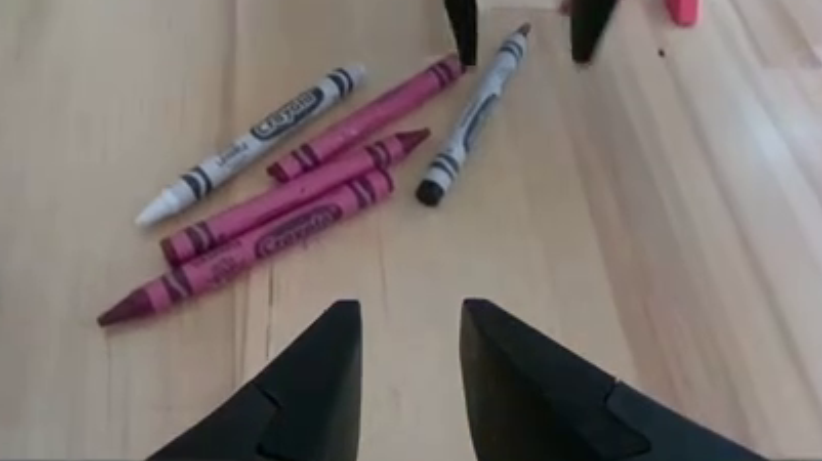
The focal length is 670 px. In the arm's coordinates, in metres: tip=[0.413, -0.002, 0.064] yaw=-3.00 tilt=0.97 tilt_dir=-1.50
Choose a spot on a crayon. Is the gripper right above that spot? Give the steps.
Crayon: at (220, 166)
Going straight down, the gripper lands at: (368, 440)
Error right in the image ≈ -0.045 m
Error up in the image ≈ 0.077 m
Image right, in the arm's axes = (cos(yaw), sin(yaw)) = (cos(-3.00), sin(-3.00)) = (-0.990, -0.141)
Image up, in the arm's axes = (-sin(yaw), cos(yaw)) = (0.141, -0.990)
Move = error right * image right + error up * image up = -0.045 * (-0.990, -0.141) + 0.077 * (0.141, -0.990) = (0.055, -0.070) m
New position = tip + move = (0.413, -0.002) + (0.055, -0.070) = (0.468, -0.072) m
Distance to move = sqrt(0.055^2 + (-0.070)^2) = 0.089 m
Lined up (within 0.02 m)? 0.089 >= 0.02, so no
